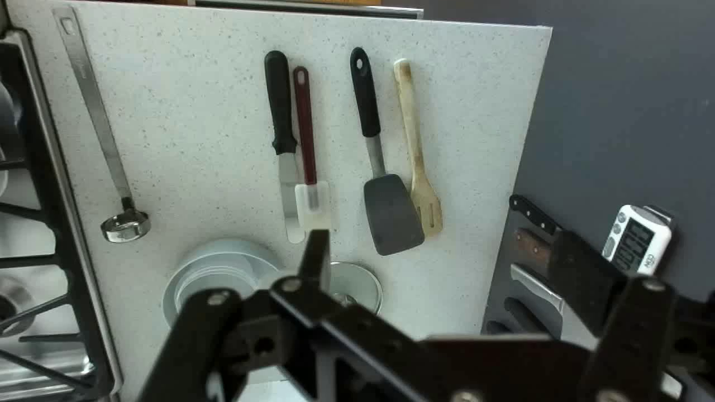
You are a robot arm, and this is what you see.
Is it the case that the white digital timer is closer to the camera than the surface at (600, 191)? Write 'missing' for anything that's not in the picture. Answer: yes
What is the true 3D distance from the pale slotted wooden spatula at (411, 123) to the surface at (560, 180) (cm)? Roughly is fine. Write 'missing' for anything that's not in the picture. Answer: About 23 cm apart.
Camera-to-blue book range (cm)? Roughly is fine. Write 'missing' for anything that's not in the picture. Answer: missing
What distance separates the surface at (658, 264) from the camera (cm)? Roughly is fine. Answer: About 44 cm.
